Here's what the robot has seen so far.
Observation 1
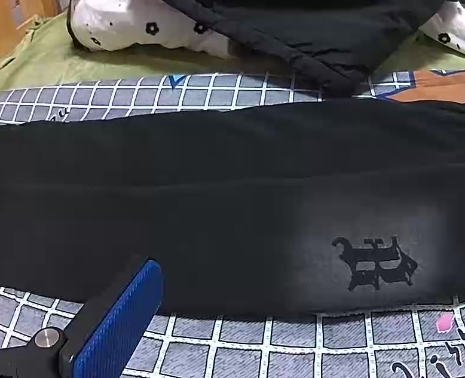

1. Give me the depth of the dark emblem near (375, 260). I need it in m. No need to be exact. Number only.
0.30
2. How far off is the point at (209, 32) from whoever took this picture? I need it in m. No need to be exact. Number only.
0.64
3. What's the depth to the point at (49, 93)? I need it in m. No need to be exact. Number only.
0.61
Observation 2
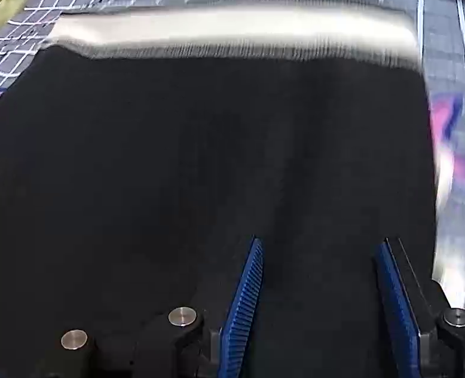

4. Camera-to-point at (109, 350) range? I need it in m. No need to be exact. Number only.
0.08
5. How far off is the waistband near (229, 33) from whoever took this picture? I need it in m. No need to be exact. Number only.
0.20
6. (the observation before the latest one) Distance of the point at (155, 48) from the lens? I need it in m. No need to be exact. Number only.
0.74
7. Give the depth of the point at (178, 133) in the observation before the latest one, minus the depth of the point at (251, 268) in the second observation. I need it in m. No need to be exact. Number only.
0.38
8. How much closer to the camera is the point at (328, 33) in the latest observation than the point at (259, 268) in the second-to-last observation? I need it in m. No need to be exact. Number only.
0.13
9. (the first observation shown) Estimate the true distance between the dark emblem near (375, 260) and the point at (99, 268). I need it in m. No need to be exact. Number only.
0.25
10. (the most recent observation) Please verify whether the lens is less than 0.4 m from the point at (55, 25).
yes
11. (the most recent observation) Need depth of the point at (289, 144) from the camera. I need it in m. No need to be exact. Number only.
0.15
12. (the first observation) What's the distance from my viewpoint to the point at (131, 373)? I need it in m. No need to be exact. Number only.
0.27
